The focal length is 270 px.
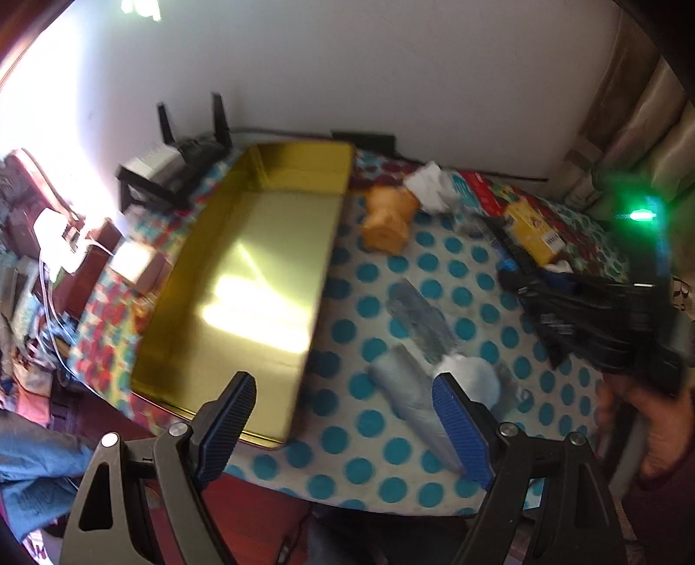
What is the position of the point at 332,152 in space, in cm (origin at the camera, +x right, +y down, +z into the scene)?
(-2.0, -19.7, 34.3)

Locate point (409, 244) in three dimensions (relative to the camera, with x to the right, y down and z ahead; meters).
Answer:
(0.071, -0.053, 0.291)

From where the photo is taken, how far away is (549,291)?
0.192 m

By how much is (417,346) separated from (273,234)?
208mm

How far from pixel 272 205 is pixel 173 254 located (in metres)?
0.157

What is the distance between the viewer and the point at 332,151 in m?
0.342

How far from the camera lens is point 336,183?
0.349m

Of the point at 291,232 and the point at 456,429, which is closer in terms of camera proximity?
the point at 456,429

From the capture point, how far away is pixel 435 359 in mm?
229

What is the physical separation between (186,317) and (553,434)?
411 mm

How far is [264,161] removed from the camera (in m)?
0.372

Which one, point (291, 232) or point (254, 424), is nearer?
point (254, 424)

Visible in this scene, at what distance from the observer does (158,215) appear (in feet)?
1.179

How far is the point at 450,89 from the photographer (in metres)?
0.293

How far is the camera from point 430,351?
0.233m

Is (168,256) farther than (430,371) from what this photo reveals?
Yes

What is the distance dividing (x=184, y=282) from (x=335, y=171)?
0.254 meters

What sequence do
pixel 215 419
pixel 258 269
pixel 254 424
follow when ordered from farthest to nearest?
pixel 258 269
pixel 254 424
pixel 215 419

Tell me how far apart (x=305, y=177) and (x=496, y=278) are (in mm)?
289

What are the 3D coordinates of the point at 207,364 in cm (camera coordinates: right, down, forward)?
(-14.0, 7.4, 23.8)

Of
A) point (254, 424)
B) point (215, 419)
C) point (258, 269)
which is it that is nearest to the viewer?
point (215, 419)

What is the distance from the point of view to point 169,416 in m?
0.212

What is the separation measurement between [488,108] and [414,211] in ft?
0.698
